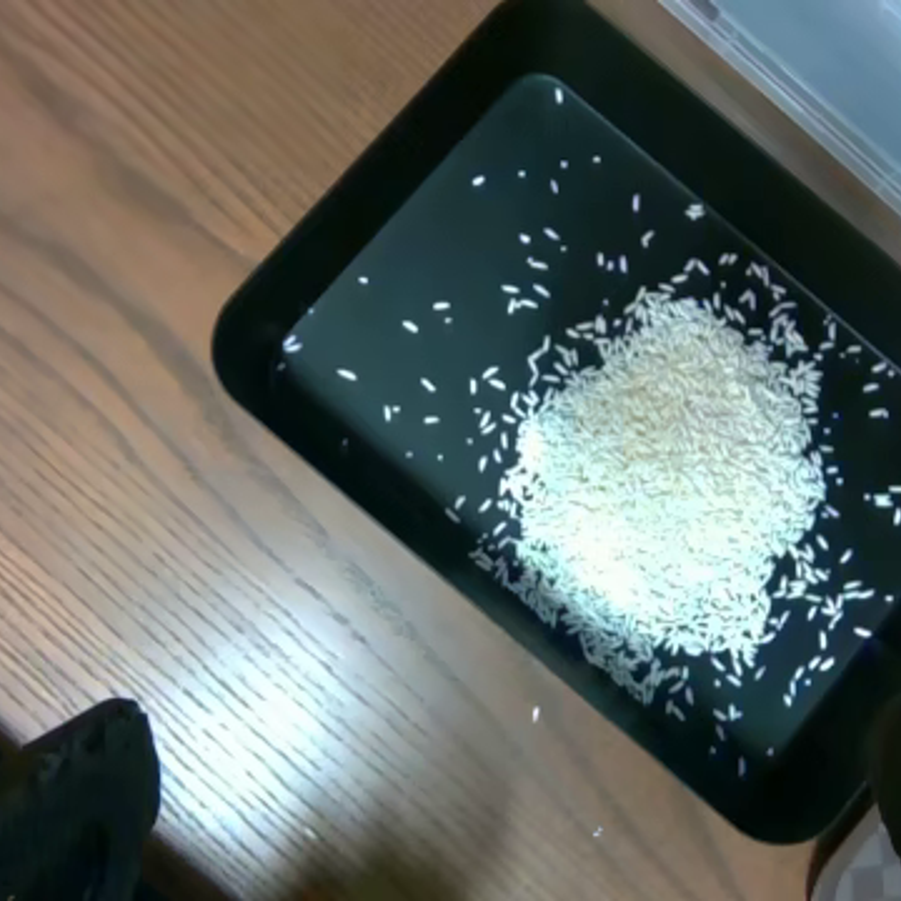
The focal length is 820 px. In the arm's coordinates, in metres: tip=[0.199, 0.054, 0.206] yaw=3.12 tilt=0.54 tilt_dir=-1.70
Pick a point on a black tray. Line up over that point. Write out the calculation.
Black tray: at (549, 103)
Where the gripper would land: (468, 586)
Offset right in the picture: about 0.029 m
Offset up in the picture: about 0.191 m
Picture right, in the arm's axes = (cos(yaw), sin(yaw)) = (cos(3.12), sin(3.12)) = (-1.000, 0.022)
Picture up, in the arm's axes = (-sin(yaw), cos(yaw)) = (-0.022, -1.000)
Move = offset right * picture right + offset up * picture up = 0.029 * (-1.000, 0.022) + 0.191 * (-0.022, -1.000) = (-0.033, -0.190) m
Target = tip + move = (0.199, 0.054) + (-0.033, -0.190) = (0.166, -0.136) m
Length of the move = sqrt((-0.033)^2 + (-0.190)^2) = 0.193 m
Lined up before moving (within 0.02 m)? 0.193 >= 0.02, so no
